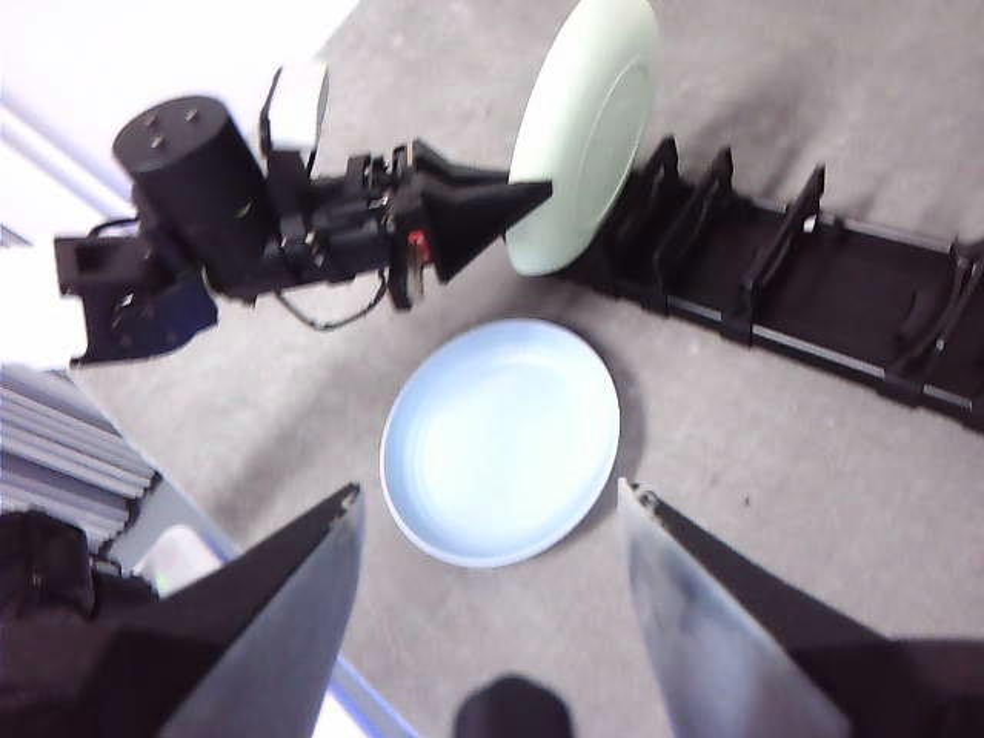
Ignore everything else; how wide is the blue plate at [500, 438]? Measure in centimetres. 19.8 cm
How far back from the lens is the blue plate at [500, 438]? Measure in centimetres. 55.3 cm
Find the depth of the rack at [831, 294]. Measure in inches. 19.5 in
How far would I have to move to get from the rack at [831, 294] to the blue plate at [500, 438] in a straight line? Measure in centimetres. 26.6 cm
